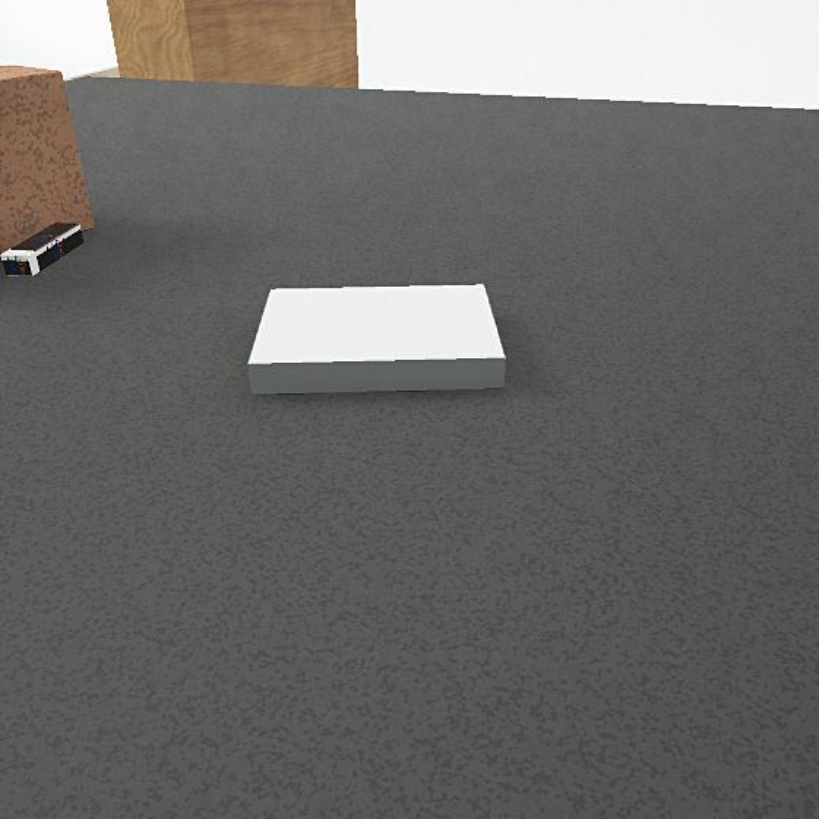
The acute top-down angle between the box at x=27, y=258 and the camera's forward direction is 9°.
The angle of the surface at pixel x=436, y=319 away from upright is 90°.
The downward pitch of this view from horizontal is 30°.
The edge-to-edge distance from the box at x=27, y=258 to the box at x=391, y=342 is 17.5 cm.
